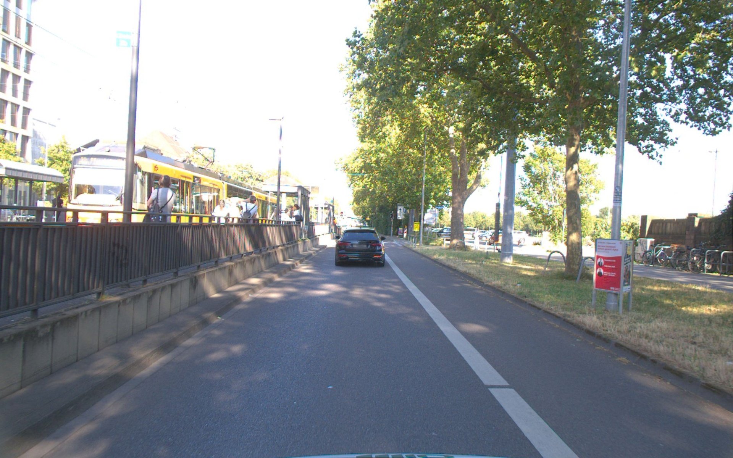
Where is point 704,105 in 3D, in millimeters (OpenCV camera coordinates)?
(9834, -3367, 18258)

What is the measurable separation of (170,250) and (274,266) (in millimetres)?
10332

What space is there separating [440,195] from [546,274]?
4296 cm

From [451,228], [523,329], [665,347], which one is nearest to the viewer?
[665,347]

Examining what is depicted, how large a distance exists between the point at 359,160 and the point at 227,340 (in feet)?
231

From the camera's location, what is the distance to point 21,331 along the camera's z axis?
16.3 feet

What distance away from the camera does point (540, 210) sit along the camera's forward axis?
6166 cm

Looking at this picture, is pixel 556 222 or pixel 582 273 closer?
pixel 582 273

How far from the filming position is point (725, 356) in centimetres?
660

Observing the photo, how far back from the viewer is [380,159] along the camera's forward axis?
257 ft

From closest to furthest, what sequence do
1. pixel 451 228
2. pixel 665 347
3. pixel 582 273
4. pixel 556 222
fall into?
pixel 665 347 → pixel 582 273 → pixel 451 228 → pixel 556 222

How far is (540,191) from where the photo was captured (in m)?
63.0

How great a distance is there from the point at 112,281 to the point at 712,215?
2676 centimetres

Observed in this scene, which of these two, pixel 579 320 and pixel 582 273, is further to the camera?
pixel 582 273

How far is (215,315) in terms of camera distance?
966cm

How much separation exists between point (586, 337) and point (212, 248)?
7022mm

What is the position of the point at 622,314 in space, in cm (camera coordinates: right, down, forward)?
(407, 139, 1004)

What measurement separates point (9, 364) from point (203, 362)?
2.28 meters

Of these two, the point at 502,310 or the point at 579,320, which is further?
the point at 502,310

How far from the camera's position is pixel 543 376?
21.2ft

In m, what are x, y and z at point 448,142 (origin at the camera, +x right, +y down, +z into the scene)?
(5.05, -5.26, 40.96)

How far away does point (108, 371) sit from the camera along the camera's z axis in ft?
18.8

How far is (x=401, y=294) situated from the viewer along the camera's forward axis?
534 inches
